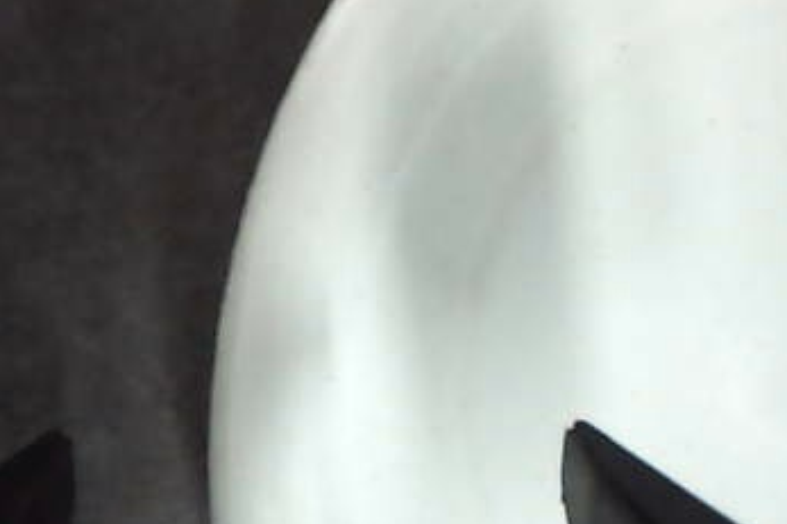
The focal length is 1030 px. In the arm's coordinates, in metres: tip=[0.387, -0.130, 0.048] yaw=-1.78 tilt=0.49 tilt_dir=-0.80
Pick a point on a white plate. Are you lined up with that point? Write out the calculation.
White plate: at (649, 141)
Going straight down, the gripper lands at: (310, 445)
Offset right in the image: about 0.057 m
Offset up in the image: about 0.041 m
Image right, in the arm's axes = (cos(yaw), sin(yaw)) = (cos(-1.78), sin(-1.78)) = (-0.208, -0.978)
Image up, in the arm's axes = (-sin(yaw), cos(yaw)) = (0.978, -0.208)
Move = offset right * image right + offset up * image up = 0.057 * (-0.208, -0.978) + 0.041 * (0.978, -0.208) = (0.028, -0.064) m
New position = tip + move = (0.387, -0.130) + (0.028, -0.064) = (0.415, -0.194) m
Distance to move = sqrt(0.028^2 + (-0.064)^2) = 0.070 m
Lined up (within 0.02 m)? 0.070 >= 0.02, so no
